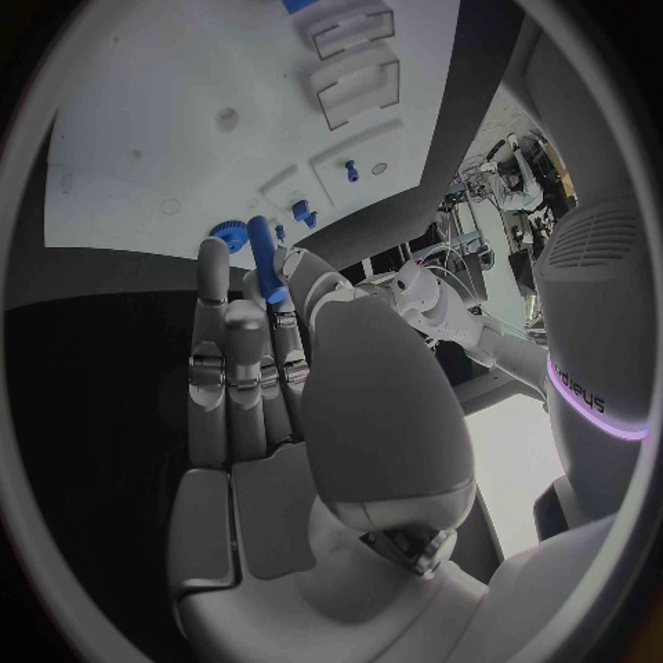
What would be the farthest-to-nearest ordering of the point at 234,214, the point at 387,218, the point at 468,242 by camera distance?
the point at 468,242 → the point at 387,218 → the point at 234,214

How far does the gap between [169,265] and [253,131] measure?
22.7 cm

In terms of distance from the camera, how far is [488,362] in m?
0.430

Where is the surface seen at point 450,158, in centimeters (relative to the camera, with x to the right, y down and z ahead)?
(21.1, -23.6, 22.1)

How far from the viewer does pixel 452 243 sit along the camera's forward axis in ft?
3.878

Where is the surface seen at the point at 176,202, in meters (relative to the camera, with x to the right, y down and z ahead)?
(-0.160, -0.109, 0.138)

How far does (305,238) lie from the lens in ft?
1.179

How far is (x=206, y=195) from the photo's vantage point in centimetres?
15.6

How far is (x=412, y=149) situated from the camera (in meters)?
0.192

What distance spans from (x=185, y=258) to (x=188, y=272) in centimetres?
4.8

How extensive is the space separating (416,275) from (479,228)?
1345 millimetres

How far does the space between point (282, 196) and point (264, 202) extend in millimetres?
26

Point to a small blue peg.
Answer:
(270,264)

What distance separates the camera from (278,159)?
0.522 ft

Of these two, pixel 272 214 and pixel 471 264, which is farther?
pixel 471 264

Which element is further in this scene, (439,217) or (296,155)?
(439,217)

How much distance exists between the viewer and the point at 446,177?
0.276 meters

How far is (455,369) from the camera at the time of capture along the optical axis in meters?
2.213
